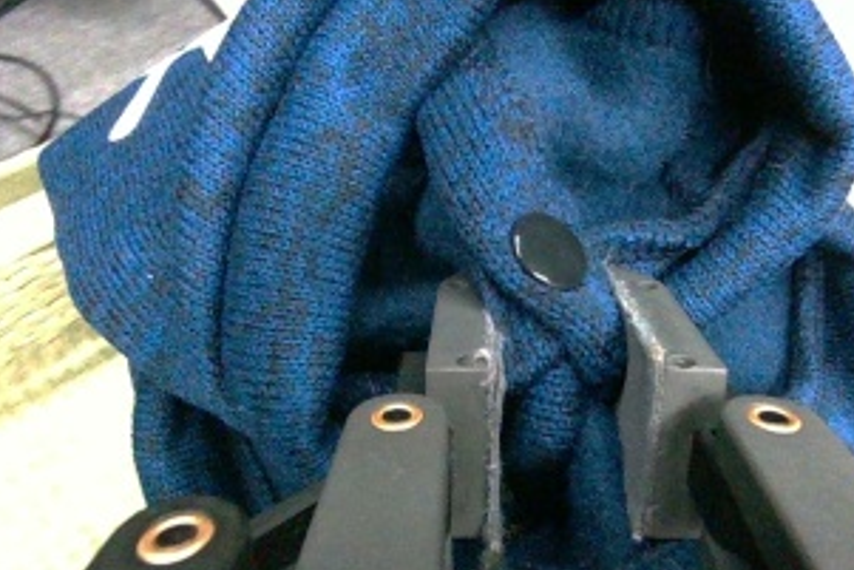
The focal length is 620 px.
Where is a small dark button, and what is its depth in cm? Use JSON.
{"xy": [549, 253], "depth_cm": 8.9}
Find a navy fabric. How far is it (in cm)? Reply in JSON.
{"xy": [455, 86], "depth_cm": 9.0}
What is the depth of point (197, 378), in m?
0.087
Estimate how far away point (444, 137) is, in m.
0.089
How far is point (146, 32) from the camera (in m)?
0.450
